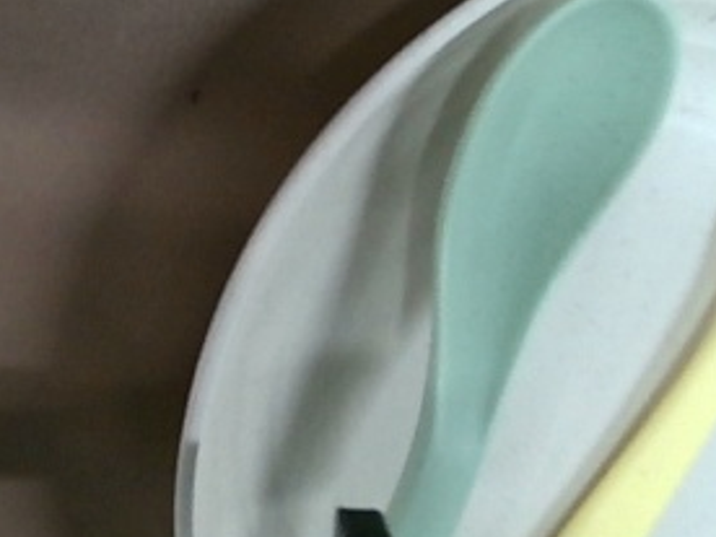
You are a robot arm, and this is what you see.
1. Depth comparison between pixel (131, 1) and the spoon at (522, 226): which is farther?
Probably the spoon at (522, 226).
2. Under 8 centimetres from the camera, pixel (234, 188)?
No
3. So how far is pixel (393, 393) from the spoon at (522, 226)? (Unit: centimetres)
Estimated: 4.3 centimetres.
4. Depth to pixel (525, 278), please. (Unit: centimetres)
19.5 centimetres, roughly.
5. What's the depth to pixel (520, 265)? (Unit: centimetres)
Around 19.3 centimetres.
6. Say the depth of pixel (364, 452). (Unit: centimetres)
It's roughly 21.0 centimetres from the lens.
